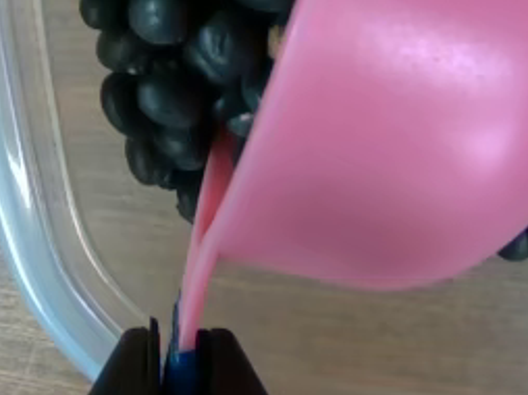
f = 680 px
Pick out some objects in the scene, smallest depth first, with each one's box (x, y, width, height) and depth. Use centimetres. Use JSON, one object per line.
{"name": "black bean", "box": [183, 8, 81, 77], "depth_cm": 9.3}
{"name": "black bean", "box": [137, 73, 69, 56], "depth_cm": 9.9}

